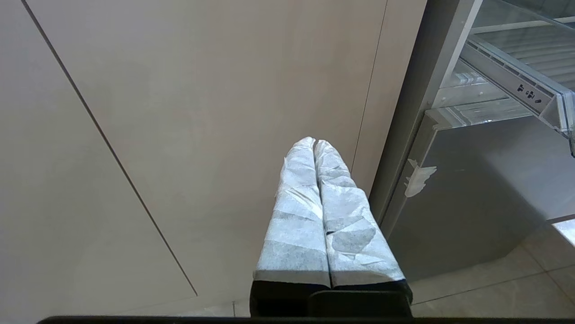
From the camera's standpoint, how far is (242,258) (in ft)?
3.03

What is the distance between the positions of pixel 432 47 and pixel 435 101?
0.350 ft

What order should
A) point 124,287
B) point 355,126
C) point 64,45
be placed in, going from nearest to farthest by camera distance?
1. point 64,45
2. point 355,126
3. point 124,287

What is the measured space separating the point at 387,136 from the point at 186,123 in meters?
0.47

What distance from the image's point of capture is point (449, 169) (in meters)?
0.66

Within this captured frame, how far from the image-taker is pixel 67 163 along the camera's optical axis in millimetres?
540

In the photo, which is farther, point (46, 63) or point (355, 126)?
point (355, 126)

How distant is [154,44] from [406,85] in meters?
0.48

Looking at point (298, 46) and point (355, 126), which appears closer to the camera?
point (298, 46)

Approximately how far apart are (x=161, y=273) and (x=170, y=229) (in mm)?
234

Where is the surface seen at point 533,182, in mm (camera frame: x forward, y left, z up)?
(788, -667, -48)

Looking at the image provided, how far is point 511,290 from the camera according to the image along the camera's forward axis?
3.471 ft

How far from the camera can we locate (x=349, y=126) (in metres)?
0.63

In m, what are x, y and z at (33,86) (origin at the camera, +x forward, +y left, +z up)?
(0.437, 0.383, 0.118)

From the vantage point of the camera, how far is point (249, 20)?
0.44 m

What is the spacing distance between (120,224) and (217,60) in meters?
0.47

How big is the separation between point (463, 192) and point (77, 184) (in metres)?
0.88

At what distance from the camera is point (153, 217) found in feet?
2.29

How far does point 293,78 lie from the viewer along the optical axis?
52.0 centimetres

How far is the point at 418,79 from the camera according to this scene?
0.57m

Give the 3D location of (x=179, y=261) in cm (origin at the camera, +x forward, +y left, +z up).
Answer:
(86.0, 32.0, -28.4)

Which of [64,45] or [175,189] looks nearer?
[64,45]

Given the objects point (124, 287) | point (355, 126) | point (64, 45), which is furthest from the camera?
point (124, 287)
